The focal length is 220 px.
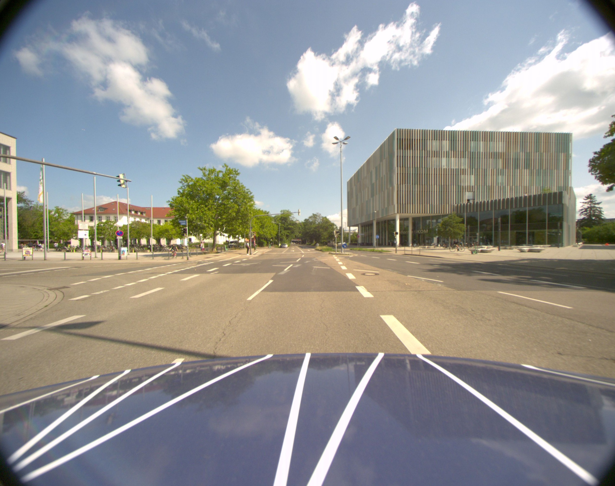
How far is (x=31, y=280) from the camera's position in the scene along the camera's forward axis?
1098 centimetres

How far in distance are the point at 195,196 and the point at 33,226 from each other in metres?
76.1

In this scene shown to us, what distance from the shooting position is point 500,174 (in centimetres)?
5227

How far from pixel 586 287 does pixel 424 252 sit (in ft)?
71.5

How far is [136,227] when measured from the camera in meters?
40.8

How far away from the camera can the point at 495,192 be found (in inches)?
2057

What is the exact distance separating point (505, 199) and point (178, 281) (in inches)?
2322

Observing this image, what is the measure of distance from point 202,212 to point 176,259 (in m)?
8.45

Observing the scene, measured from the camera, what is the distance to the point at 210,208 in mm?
27572

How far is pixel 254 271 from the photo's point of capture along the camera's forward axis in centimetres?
1278

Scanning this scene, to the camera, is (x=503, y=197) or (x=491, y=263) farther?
(x=503, y=197)

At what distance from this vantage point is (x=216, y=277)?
10774 millimetres

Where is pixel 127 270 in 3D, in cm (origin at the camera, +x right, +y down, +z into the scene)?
(-1188, 162, 1413)

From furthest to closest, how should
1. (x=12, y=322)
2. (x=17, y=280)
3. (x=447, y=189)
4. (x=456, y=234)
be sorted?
(x=447, y=189) > (x=456, y=234) > (x=17, y=280) > (x=12, y=322)

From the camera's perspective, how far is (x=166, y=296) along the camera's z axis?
7.24 m

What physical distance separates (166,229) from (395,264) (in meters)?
42.0

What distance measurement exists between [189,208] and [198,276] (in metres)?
18.2

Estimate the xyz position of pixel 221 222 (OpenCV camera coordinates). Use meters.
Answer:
(-12.52, -3.30, 30.97)

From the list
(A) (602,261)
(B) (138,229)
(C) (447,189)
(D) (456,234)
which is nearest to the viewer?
(A) (602,261)

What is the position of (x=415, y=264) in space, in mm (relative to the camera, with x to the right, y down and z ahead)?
(7530, 1321, 15290)

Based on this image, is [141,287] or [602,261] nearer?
[141,287]

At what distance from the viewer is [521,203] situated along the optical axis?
42.8 metres

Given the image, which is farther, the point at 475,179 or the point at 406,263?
the point at 475,179
